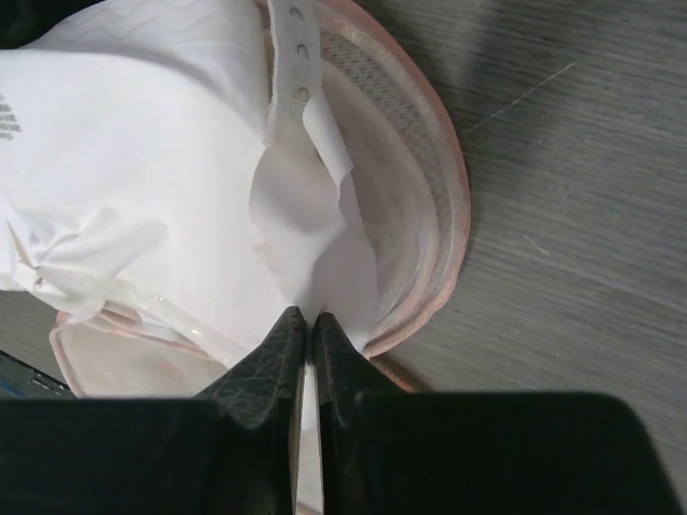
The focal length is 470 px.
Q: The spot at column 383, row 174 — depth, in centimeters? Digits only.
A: 16.5
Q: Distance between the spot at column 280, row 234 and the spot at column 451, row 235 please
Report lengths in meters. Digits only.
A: 0.072
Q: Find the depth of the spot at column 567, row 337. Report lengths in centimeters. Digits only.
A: 19.4
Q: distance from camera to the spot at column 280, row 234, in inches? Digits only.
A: 5.3
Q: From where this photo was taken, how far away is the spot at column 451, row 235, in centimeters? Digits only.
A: 17.6
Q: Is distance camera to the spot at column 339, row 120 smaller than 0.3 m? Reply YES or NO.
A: YES.
